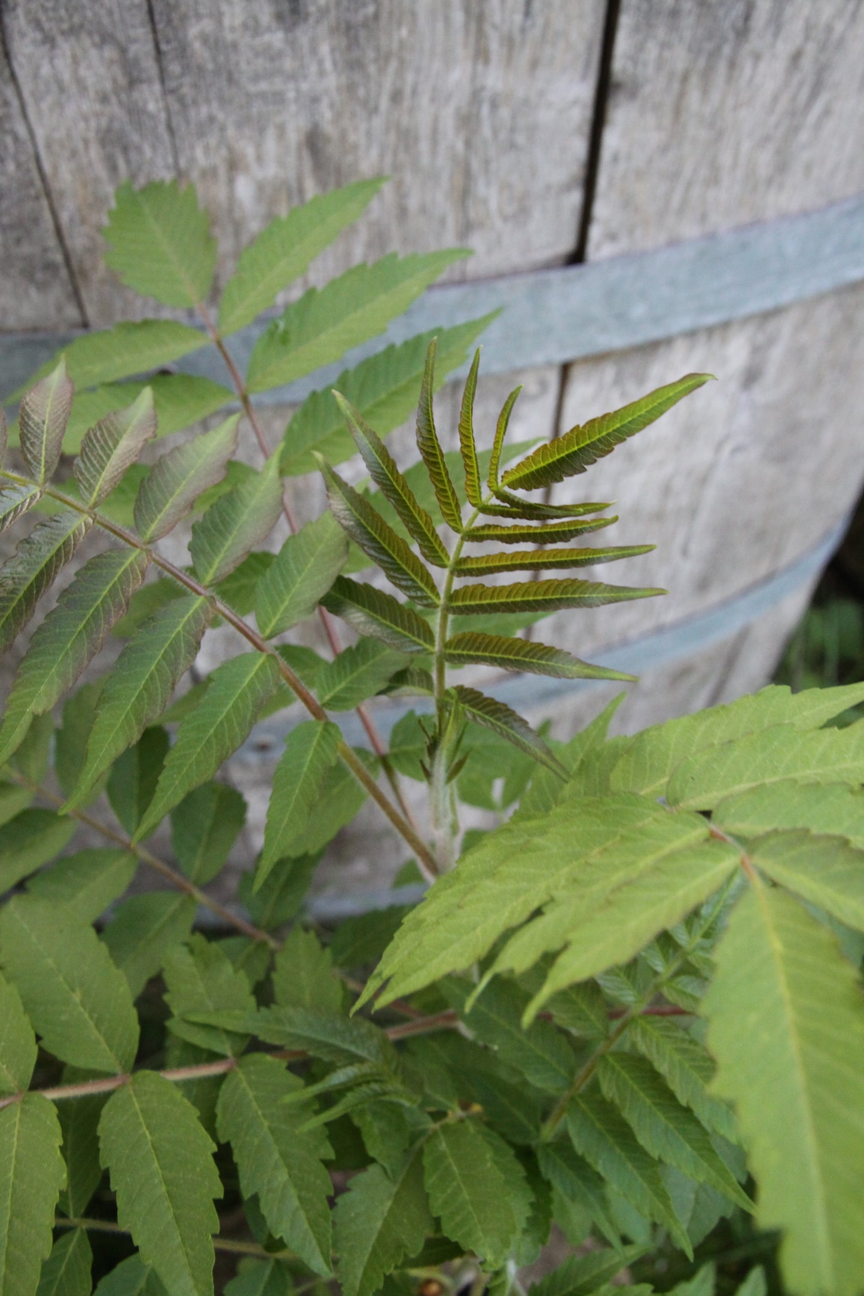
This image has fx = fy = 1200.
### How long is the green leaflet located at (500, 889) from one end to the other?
8.5 centimeters.

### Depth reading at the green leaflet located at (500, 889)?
29.5 centimeters.

